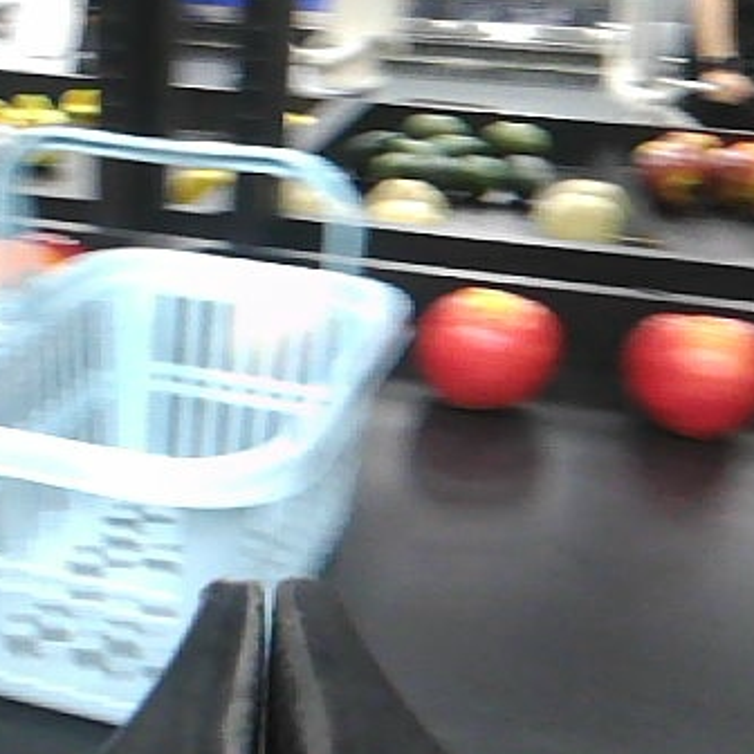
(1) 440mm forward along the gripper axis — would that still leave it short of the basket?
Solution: nope
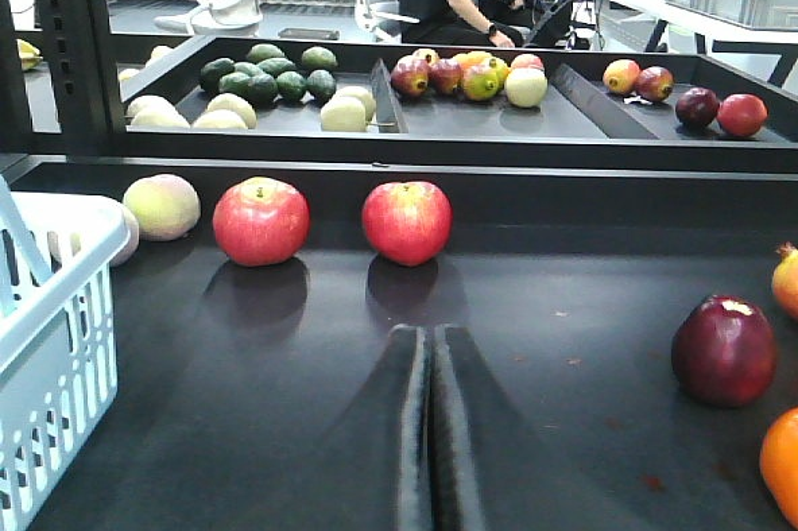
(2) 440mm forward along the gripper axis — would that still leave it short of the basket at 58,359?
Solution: nope
